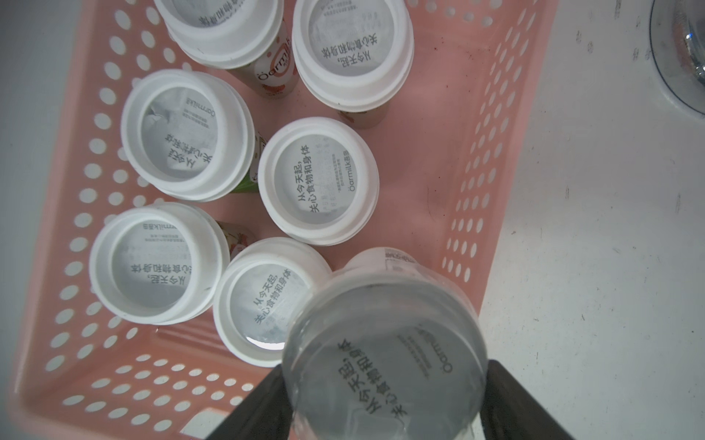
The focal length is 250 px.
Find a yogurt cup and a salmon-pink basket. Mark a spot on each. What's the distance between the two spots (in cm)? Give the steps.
Yogurt cup: pixel (319, 175), depth ≈ 15.1 cm
Salmon-pink basket: pixel (111, 378), depth ≈ 18.2 cm
Offset in the image plane ≈ 20.9 cm
Depth offset = 18.2 - 15.1 = 3.1 cm
Total distance = sqrt(offset in the image plane^2 + depth offset^2) = sqrt(20.9^2 + 3.1^2) = 21.1 cm
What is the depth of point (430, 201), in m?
0.220
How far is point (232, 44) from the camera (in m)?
0.147
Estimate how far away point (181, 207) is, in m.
0.154
